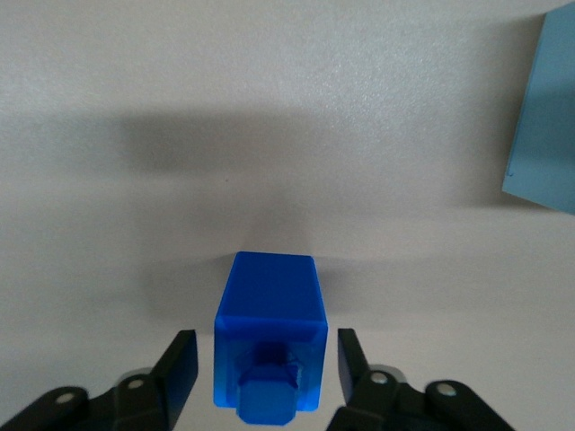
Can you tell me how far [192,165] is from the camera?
0.611 feet

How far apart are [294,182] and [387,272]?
78 mm

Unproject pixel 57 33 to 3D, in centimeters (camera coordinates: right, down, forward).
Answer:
(-11.3, -8.9, 16.6)

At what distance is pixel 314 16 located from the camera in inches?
6.59

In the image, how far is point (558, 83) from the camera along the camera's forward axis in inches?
6.17

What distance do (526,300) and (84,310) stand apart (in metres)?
0.275

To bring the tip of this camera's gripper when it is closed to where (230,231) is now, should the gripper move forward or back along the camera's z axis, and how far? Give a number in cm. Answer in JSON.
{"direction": "forward", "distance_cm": 4.3}

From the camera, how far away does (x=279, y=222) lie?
19.7 centimetres

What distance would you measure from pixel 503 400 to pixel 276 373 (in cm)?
20.0

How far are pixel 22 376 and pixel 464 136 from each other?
307 millimetres

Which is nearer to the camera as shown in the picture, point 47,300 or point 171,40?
point 171,40

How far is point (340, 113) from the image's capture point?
181 millimetres

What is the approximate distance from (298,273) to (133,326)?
0.374 feet

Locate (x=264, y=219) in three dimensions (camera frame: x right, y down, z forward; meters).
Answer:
(-0.015, 0.002, 0.196)

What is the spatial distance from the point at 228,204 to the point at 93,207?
0.247 ft

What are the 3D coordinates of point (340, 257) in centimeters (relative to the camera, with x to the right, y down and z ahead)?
(2.9, 2.4, 20.4)

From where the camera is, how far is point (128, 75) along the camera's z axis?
0.173 metres

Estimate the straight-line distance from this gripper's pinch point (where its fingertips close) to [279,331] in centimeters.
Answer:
2.0

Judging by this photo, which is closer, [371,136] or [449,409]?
[449,409]

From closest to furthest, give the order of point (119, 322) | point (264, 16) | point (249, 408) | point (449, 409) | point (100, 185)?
point (449, 409), point (249, 408), point (264, 16), point (100, 185), point (119, 322)

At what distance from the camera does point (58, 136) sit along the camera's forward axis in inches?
7.09

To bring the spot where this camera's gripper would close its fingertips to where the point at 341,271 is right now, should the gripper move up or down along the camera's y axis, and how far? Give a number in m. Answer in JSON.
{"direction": "up", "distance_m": 0.020}

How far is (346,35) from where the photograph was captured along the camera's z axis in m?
0.170

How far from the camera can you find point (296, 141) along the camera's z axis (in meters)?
0.184

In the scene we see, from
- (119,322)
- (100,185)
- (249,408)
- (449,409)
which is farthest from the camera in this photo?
(119,322)

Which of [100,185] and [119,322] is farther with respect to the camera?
[119,322]

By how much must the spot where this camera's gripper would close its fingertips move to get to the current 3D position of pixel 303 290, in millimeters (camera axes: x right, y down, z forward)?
(15, -18, 9)
